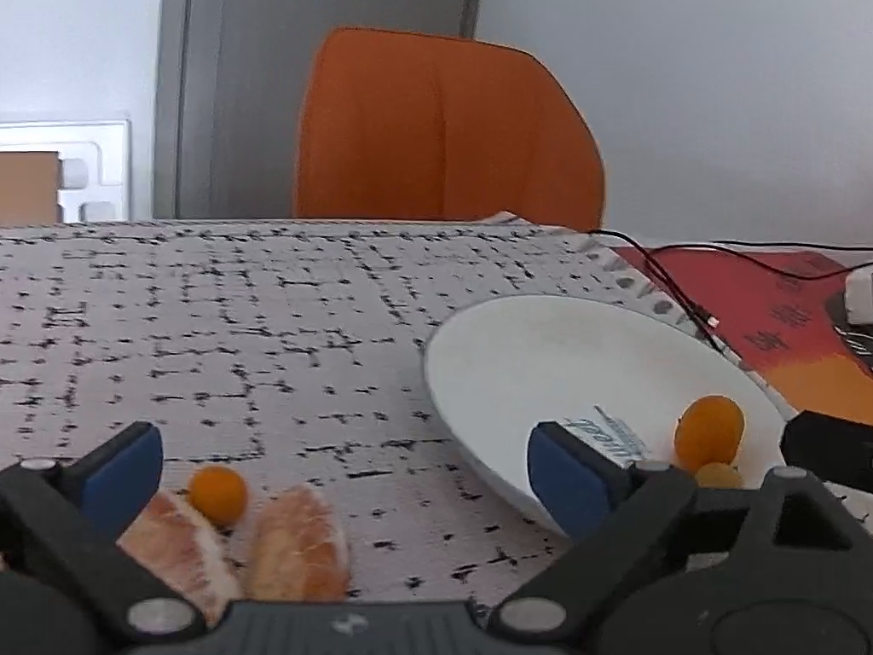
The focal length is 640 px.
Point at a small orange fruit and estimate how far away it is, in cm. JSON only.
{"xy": [215, 489], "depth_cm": 24.0}
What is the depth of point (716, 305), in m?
0.524
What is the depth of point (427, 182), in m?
0.850
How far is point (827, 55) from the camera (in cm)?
72.1
